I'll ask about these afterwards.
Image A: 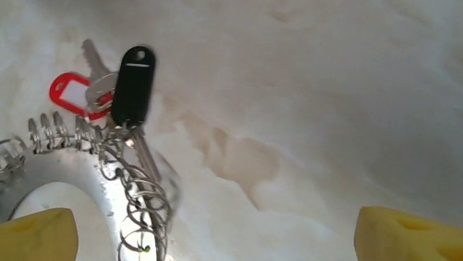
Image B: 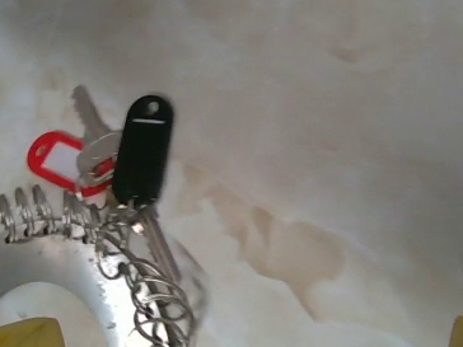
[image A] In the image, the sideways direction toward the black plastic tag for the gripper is left.
